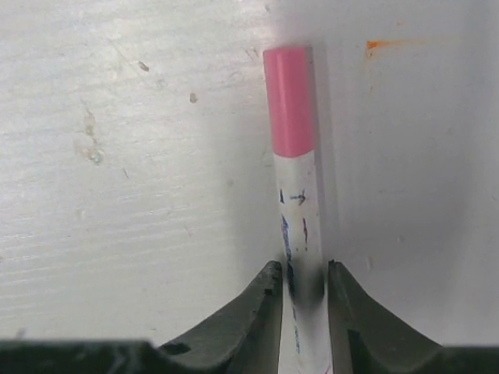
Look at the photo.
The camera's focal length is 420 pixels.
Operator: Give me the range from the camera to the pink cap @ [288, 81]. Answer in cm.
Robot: 11.7 centimetres
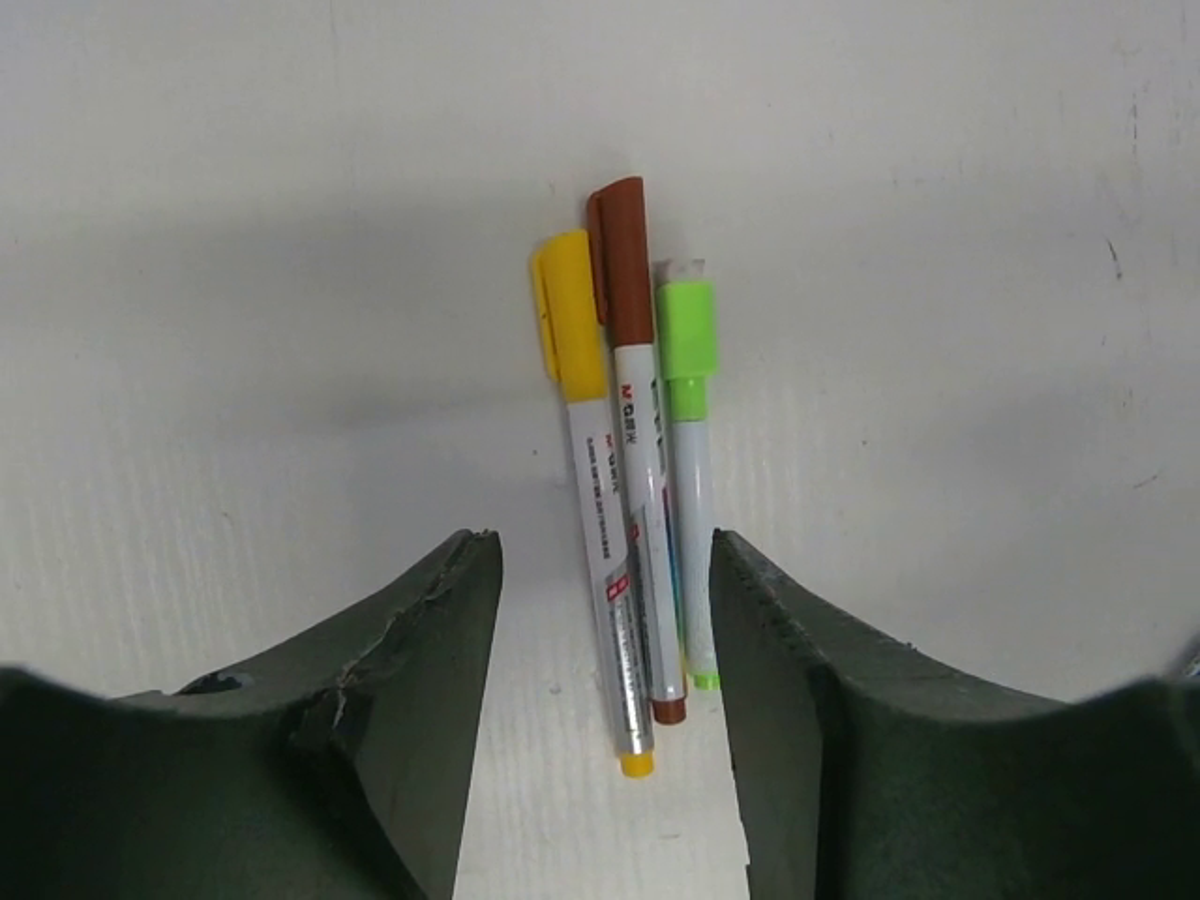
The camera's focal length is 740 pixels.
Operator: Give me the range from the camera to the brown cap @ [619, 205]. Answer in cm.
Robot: 17.9 centimetres
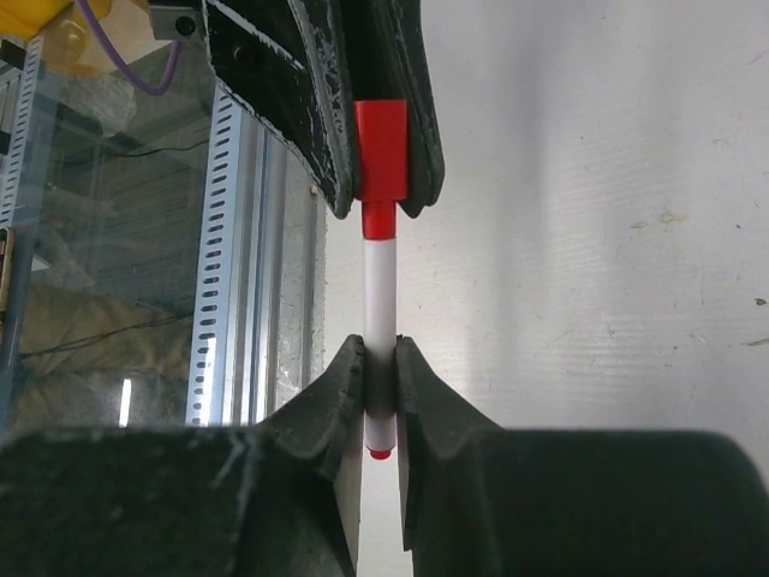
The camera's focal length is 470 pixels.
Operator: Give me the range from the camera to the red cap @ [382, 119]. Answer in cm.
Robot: 11.0 centimetres
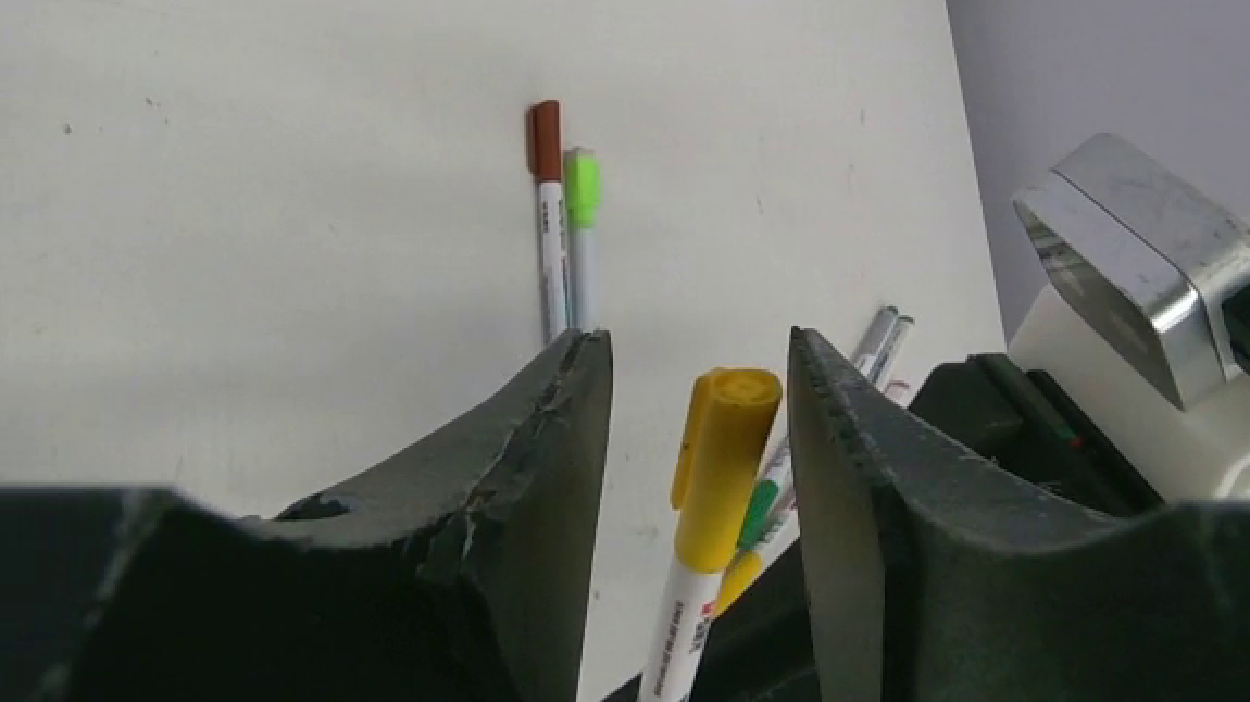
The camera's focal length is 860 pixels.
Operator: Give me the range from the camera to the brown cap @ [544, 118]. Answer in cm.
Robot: 40.9 centimetres
